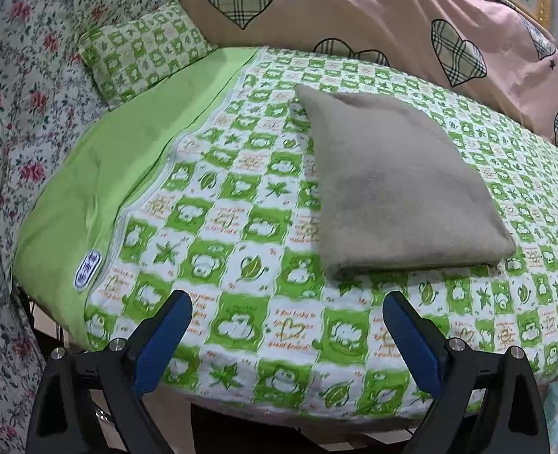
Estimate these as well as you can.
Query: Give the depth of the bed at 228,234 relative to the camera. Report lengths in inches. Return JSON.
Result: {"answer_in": 9.4}
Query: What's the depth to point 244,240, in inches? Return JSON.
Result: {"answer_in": 9.2}
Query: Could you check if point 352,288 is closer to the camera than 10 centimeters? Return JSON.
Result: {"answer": false}
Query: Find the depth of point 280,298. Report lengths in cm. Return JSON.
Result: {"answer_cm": 20.0}
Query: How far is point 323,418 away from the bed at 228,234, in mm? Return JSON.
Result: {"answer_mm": 192}
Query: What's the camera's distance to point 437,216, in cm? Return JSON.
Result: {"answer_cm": 20.0}
